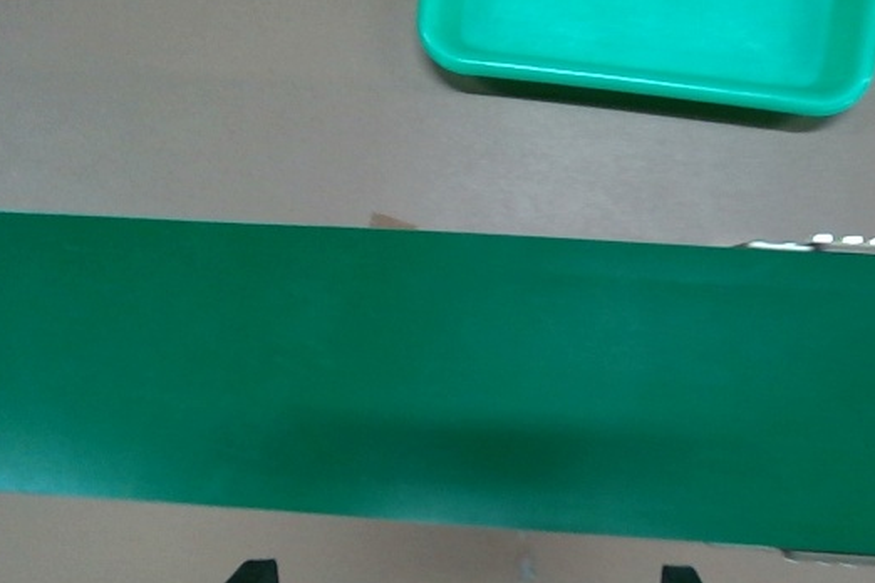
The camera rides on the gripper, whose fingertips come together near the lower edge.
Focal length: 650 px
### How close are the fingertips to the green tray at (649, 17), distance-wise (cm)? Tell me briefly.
Estimated at 34.0 centimetres.

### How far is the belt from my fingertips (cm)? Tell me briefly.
Something like 16.9 centimetres.

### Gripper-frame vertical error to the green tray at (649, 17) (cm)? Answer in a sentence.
Go 22.5 centimetres up.

